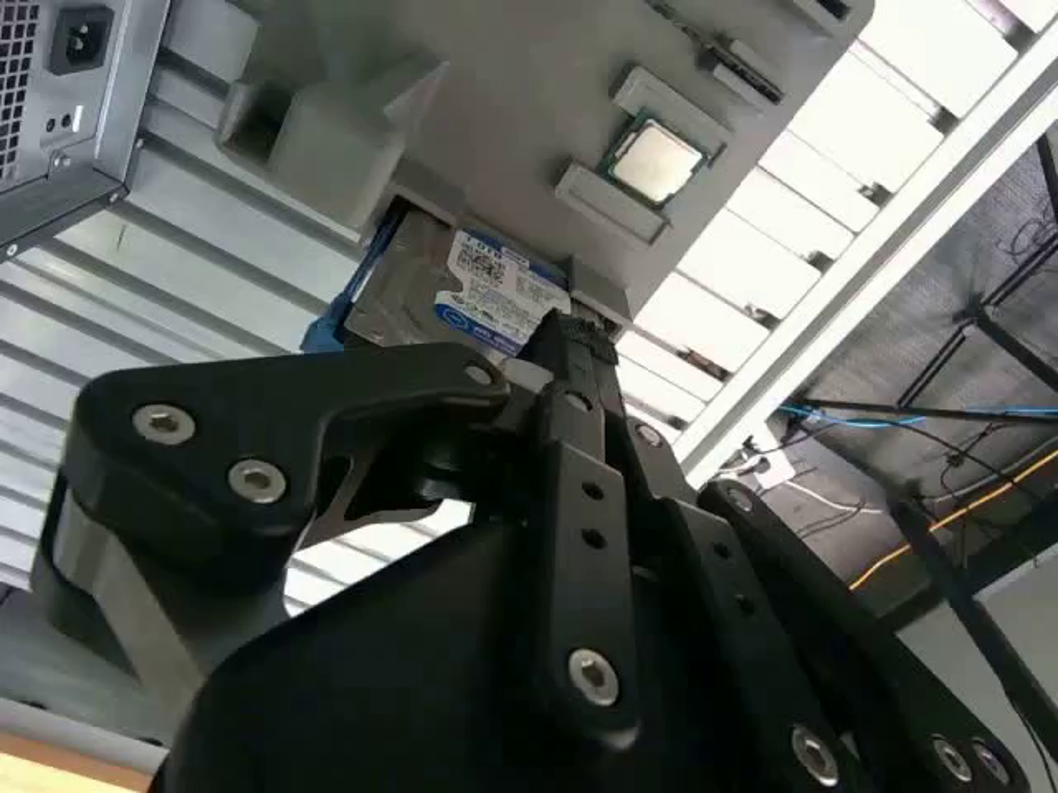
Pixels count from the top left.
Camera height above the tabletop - 32 centimetres.
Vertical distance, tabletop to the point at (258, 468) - 27 centimetres.
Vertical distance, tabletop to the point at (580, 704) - 29 centimetres.
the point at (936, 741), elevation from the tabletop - 28 centimetres.
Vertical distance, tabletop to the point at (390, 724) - 29 centimetres.
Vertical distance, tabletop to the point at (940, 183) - 0 centimetres.
